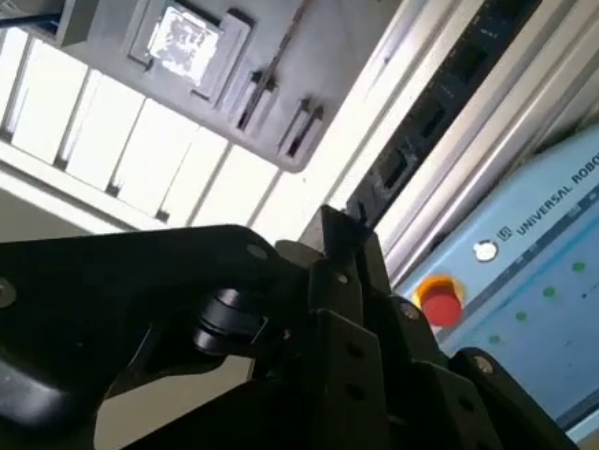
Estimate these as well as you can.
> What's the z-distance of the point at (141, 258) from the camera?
about 9 cm
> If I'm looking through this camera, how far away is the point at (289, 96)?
about 36 cm
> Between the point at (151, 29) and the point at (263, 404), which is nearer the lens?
the point at (263, 404)
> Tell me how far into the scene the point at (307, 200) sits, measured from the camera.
about 40 cm
